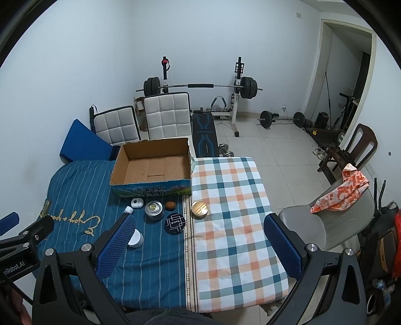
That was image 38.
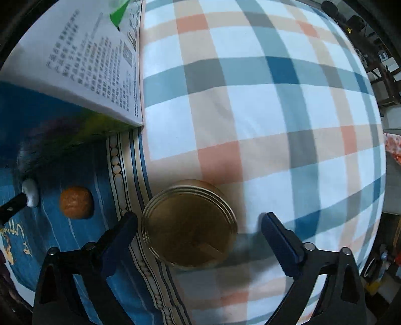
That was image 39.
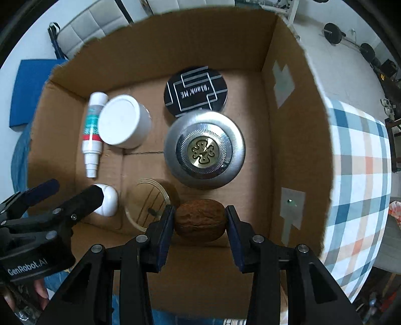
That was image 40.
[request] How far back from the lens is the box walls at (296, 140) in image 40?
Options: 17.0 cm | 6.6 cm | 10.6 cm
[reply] 10.6 cm
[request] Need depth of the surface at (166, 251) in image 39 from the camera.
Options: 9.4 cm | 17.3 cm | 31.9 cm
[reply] 9.4 cm
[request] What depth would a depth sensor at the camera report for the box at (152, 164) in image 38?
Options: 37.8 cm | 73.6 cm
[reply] 73.6 cm
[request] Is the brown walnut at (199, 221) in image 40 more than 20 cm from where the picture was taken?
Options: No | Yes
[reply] No
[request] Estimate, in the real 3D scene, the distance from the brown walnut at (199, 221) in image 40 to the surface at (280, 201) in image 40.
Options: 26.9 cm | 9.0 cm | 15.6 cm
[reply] 9.0 cm
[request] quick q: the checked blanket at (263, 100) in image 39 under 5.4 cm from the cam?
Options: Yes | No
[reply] No
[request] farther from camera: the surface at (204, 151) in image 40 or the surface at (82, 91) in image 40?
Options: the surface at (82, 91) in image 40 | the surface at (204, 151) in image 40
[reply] the surface at (82, 91) in image 40
